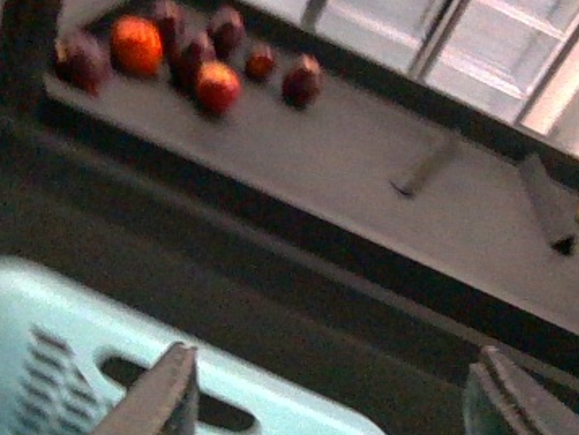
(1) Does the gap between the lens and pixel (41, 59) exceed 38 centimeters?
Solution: yes
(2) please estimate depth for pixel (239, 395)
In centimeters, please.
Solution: 39.7
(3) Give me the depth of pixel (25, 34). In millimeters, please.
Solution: 688
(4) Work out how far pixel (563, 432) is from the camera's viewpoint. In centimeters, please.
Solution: 7.7
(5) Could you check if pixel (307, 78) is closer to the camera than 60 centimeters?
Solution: no
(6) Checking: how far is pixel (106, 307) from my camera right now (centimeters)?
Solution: 39.3
